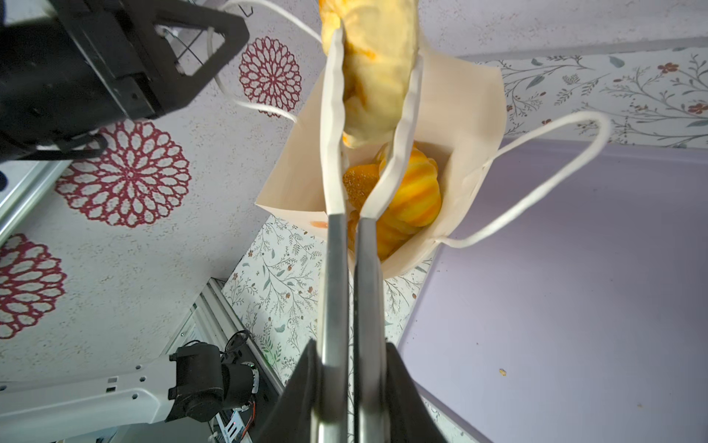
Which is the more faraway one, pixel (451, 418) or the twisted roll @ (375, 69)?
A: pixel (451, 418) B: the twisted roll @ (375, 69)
A
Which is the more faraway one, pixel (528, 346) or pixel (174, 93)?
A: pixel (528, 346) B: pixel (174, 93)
A
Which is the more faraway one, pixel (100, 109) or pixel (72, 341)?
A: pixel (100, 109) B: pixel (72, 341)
B
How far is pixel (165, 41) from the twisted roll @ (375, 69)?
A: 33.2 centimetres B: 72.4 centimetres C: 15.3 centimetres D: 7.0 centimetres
C
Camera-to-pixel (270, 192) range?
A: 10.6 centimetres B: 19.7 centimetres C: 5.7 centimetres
B
